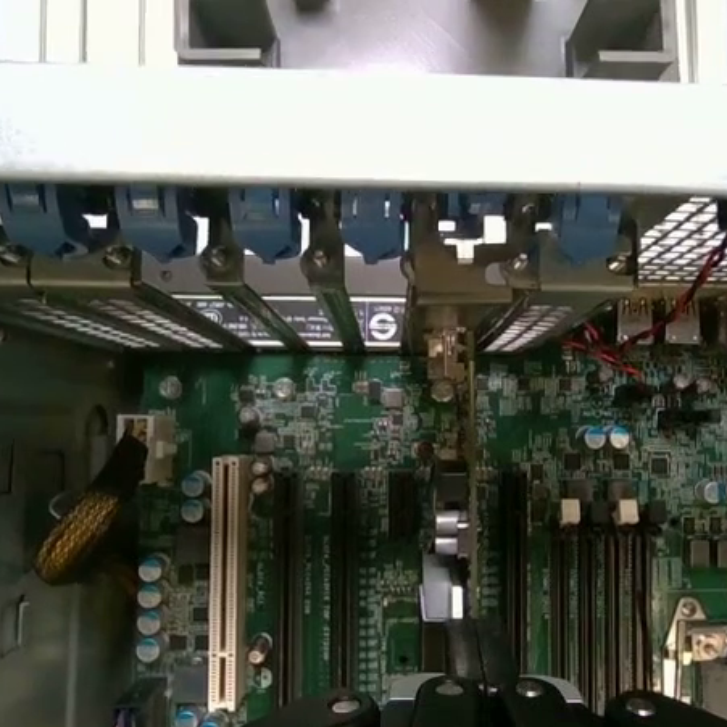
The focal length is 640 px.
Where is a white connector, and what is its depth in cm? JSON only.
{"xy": [229, 471], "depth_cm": 22.0}
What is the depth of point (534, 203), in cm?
12.8
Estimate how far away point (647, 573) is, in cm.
23.6
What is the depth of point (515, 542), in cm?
23.3
